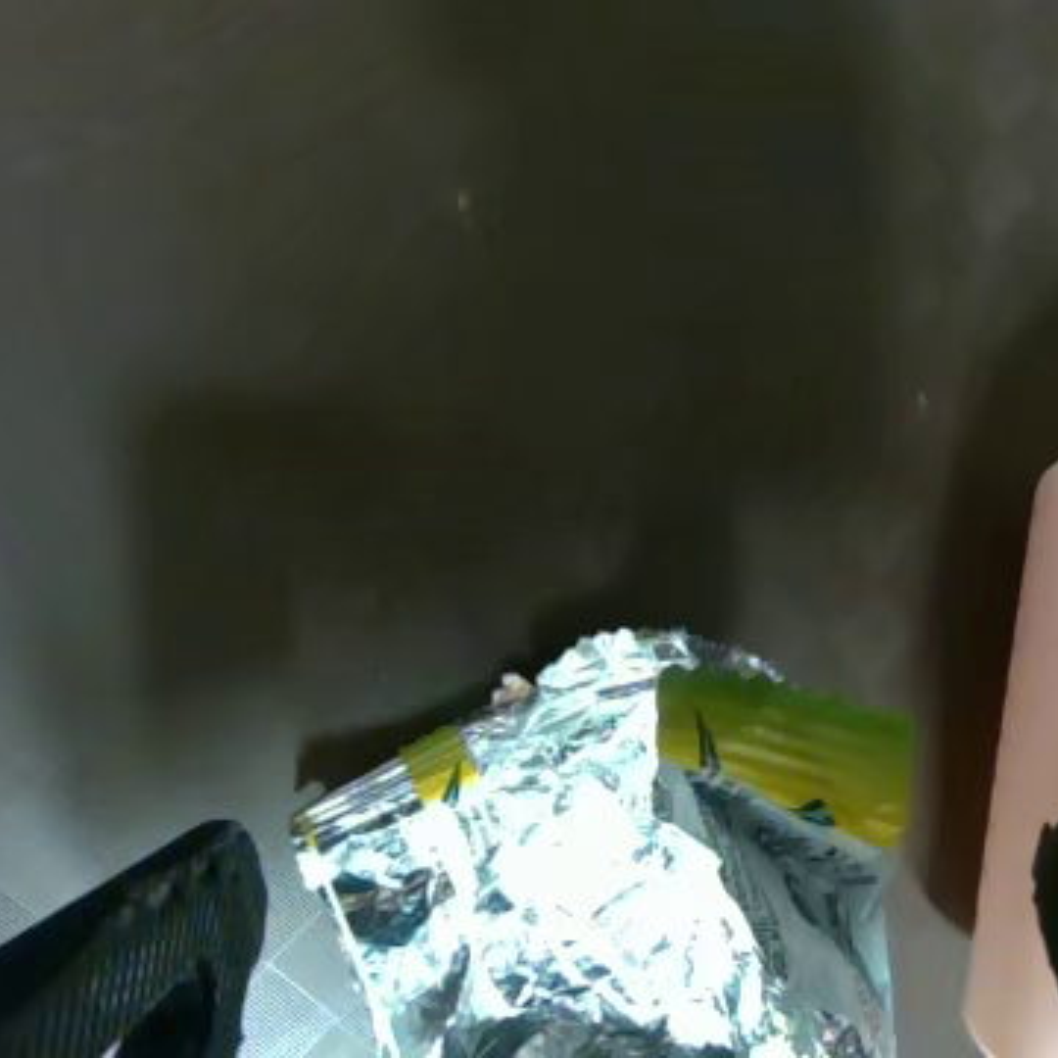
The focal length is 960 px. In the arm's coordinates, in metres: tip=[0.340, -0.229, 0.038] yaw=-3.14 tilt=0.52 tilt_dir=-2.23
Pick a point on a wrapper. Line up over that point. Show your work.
Wrapper: at (589, 824)
Spot straight below the gripper: (562, 771)
Gap right in the image ≈ 0.004 m
Gap up in the image ≈ -0.007 m
Image right, in the arm's axes = (cos(yaw), sin(yaw)) = (cos(-3.14), sin(-3.14)) = (-1.000, -0.002)
Image up, in the arm's axes = (-sin(yaw), cos(yaw)) = (0.002, -1.000)
Move = gap right * image right + gap up * image up = 0.004 * (-1.000, -0.002) + (-0.007) * (0.002, -1.000) = (-0.004, 0.007) m
Target = tip + move = (0.340, -0.229) + (-0.004, 0.007) = (0.336, -0.222) m
Distance to move = sqrt((-0.004)^2 + 0.007^2) = 0.008 m
Lined up before the move (within 0.02 m)? 0.008 < 0.02, so yes
